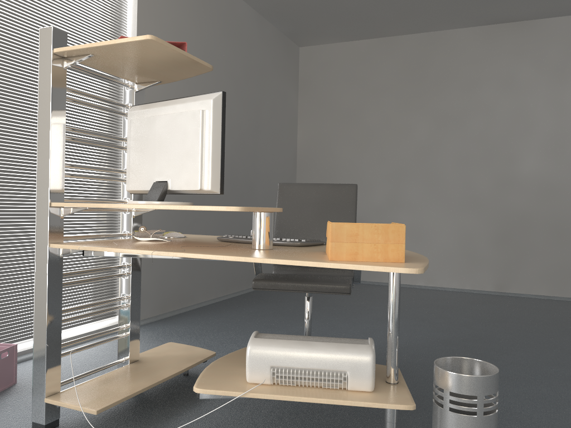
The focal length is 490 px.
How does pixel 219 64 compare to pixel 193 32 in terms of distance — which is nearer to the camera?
pixel 193 32

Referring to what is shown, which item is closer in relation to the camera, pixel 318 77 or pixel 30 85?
pixel 30 85

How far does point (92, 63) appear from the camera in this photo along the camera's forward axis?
2004 millimetres

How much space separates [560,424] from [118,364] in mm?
1986

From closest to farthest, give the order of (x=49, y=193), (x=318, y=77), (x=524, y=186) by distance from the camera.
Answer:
1. (x=49, y=193)
2. (x=524, y=186)
3. (x=318, y=77)

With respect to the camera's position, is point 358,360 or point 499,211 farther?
point 499,211

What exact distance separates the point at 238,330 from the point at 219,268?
3.97 feet

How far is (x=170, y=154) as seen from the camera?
6.16 feet

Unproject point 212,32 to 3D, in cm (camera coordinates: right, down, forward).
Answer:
(-66, -166, 450)

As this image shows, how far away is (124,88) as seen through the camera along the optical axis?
235 centimetres

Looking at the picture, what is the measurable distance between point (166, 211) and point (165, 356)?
1700 millimetres

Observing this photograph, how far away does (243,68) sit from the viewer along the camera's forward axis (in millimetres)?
5058

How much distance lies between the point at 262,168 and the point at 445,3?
99.1 inches

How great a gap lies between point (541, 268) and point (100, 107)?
191 inches

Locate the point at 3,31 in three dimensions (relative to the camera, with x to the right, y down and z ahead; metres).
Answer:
(-1.54, -1.00, 2.70)

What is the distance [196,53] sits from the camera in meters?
4.27

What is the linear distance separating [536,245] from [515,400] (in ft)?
11.2

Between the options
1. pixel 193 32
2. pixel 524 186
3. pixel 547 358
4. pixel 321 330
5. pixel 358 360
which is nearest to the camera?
pixel 358 360

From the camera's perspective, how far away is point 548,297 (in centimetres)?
524

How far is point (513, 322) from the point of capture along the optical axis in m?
4.04

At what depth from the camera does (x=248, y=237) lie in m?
2.18

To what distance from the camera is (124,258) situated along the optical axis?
2345mm

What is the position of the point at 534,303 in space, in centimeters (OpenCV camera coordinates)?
(250, 90, 496)
